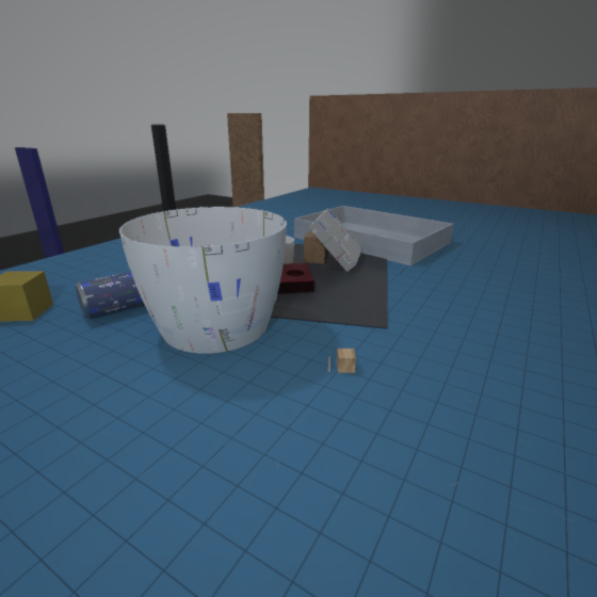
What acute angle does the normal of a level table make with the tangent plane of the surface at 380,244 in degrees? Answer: 0
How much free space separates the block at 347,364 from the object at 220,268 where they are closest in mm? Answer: 102
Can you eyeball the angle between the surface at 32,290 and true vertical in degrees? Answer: 0
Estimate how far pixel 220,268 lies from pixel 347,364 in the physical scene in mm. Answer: 178
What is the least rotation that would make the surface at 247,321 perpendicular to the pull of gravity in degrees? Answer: 75
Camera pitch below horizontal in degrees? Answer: 25
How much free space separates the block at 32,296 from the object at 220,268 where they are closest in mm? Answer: 176
